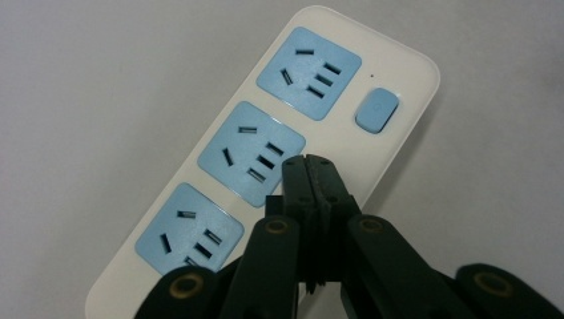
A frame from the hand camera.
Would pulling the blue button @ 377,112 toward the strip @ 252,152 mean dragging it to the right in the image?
no
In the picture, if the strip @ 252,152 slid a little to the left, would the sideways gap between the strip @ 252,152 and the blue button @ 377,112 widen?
yes
